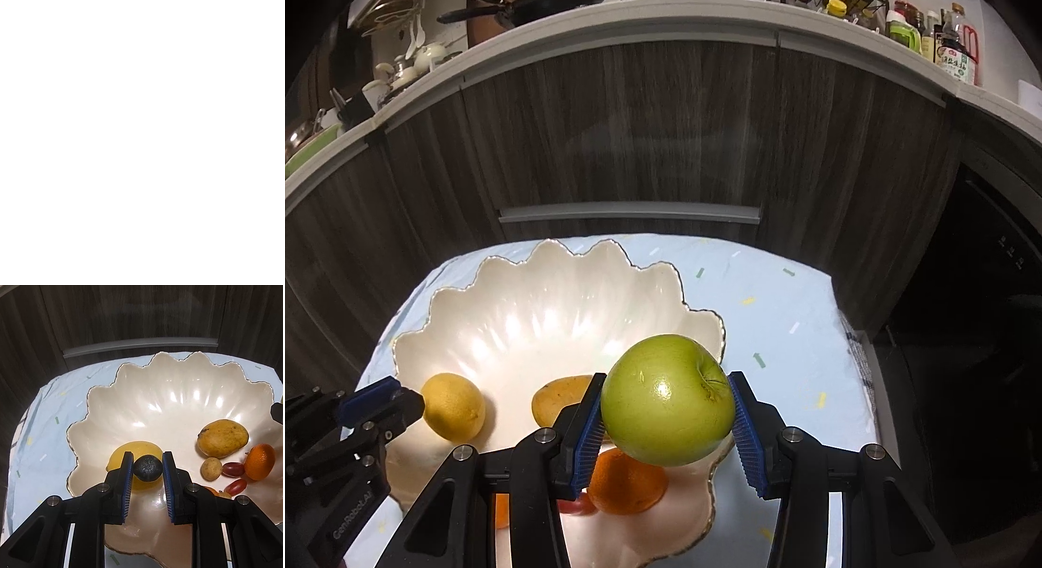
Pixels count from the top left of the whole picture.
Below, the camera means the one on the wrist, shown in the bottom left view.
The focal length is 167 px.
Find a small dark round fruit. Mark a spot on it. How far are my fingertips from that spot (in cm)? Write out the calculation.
Where the fingertips would meet: pixel (147, 458), depth ~ 13.1 cm
Small dark round fruit: pixel (148, 468), depth ~ 11.2 cm
Ahead = object depth - fingertip depth = 11.2 - 13.1 = -1.9 cm
Right of the fingertips ~ 0.0 cm
Down from the fingertips ~ 0.3 cm
Straight-line distance = sqrt(ahead**2 + right**2 + down**2) = sqrt((-1.9)**2 + 0.0**2 + 0.3**2) = 1.9 cm
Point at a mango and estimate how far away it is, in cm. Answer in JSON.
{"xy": [224, 437], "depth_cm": 18.3}
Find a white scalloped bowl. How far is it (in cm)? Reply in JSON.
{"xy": [176, 398], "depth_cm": 25.4}
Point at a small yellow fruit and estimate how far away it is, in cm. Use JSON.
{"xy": [211, 468], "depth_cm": 17.4}
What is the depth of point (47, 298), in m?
0.356
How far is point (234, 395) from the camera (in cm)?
23.4
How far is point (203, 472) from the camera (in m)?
0.181
